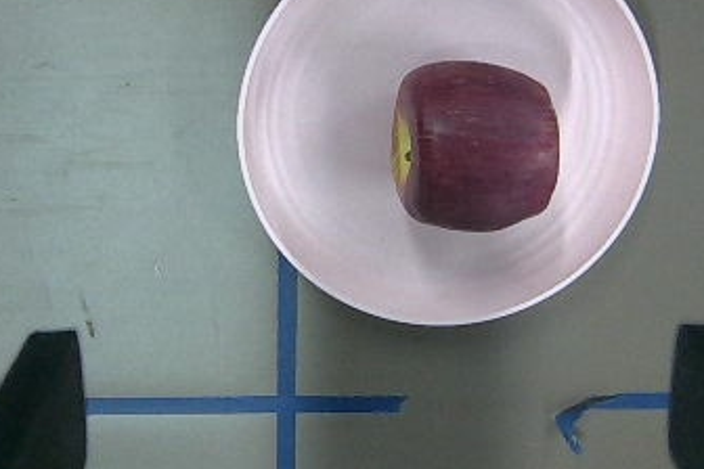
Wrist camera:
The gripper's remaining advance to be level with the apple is 0.246 m.
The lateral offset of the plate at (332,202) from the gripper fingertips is 0.005 m to the left.
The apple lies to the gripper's right.
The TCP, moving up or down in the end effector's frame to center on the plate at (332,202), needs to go 0.072 m down.
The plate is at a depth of 0.488 m.
